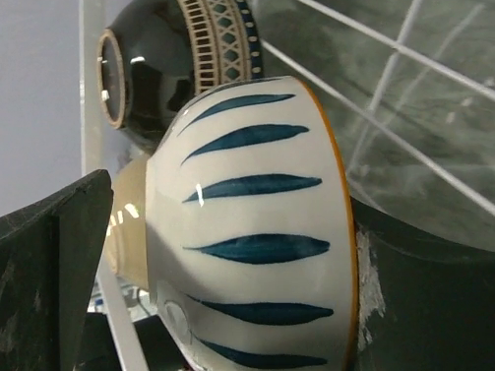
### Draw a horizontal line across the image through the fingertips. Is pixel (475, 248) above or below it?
below

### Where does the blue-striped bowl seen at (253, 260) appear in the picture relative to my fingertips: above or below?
below

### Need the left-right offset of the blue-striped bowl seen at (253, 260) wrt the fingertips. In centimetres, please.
1.1 to the right

